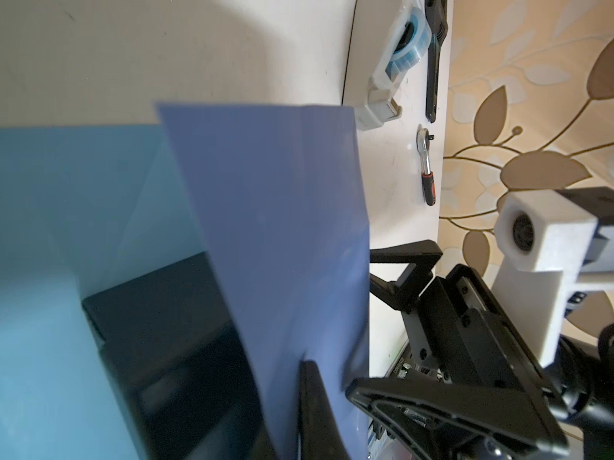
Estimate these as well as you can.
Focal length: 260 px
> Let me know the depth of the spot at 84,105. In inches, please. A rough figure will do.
Close to 4 inches.
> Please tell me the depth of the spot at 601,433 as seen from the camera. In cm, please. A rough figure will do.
18 centimetres.
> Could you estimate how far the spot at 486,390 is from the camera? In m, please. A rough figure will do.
Maybe 0.13 metres.
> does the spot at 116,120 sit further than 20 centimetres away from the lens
No.
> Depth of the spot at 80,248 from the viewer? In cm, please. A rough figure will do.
Depth: 11 centimetres.
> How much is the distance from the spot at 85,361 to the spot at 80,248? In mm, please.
It's about 50 millimetres.
